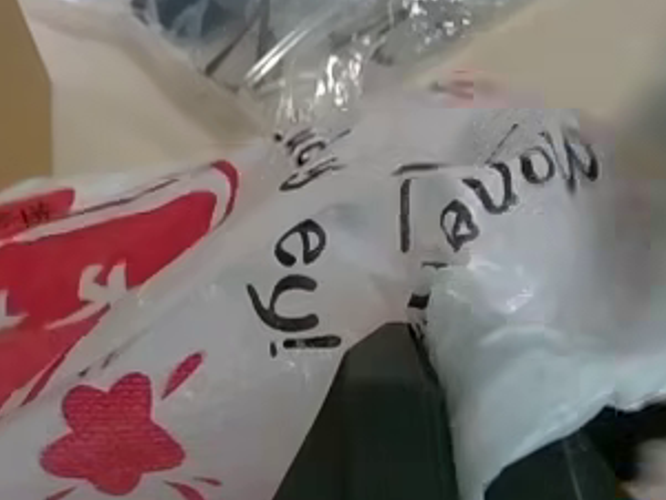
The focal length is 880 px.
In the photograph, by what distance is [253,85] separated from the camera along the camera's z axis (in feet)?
1.34

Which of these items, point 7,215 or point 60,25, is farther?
point 60,25

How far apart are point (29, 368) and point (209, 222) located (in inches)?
1.57

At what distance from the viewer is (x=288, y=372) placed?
0.11m

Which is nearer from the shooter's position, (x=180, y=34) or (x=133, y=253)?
(x=133, y=253)

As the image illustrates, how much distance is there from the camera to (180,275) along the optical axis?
12.4 centimetres

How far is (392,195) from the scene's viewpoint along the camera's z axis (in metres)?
0.11

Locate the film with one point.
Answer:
[69,487]

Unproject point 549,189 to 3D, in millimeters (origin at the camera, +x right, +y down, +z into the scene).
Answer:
(24, -7, 96)

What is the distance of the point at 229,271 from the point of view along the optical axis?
0.12m

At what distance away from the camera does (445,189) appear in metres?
0.10

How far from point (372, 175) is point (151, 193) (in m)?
0.08

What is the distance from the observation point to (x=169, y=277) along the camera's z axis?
12.7 cm

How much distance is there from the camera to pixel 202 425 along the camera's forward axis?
0.363ft

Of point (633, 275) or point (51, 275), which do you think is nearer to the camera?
point (633, 275)

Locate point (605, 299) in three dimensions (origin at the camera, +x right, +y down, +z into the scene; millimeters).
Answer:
(26, 5, 84)

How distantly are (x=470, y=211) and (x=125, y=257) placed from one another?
0.09 meters

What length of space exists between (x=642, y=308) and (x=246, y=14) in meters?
0.36
